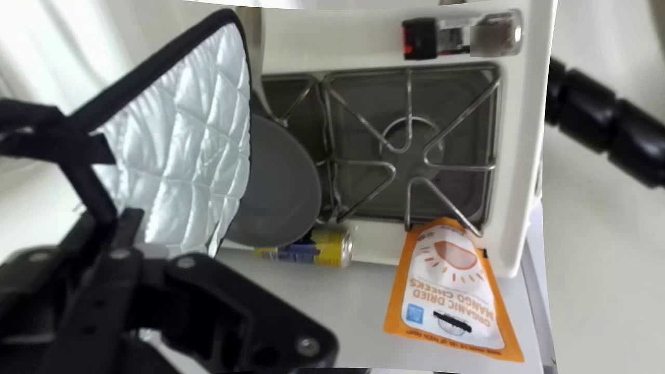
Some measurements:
How far away does point (278, 352) sit from the point where this was shot? A rough figure will do. Reply in plain English.
Answer: The camera sees point (278, 352) at a depth of 9 cm.
Estimate how far from the lens point (270, 304) is. A rough figure will do. Reply in plain English.
Answer: Relative to the camera, point (270, 304) sits at a depth of 10 cm.
Need the camera-distance difference: point (500, 253) minus point (276, 303). A rough figure will do. Reply in plain English.
Answer: Measured from the camera, point (500, 253) sits behind point (276, 303) by 42 cm.
How much is the distance from point (278, 352) to point (247, 297)? A rough figure will do. Reply in plain English.
Answer: The distance of point (278, 352) from point (247, 297) is about 2 cm.
Depth to point (235, 300), please. A rough figure will do. Reply in plain English.
Answer: The depth of point (235, 300) is 10 cm.
Find the depth of point (247, 297). A rough figure will do. Reply in plain English.
Answer: Relative to the camera, point (247, 297) sits at a depth of 10 cm.
Report the point-to-point distance between point (270, 304) and point (500, 253). A rough figure will do. Reply in plain English.
Answer: Between point (270, 304) and point (500, 253), the distance is 49 cm.
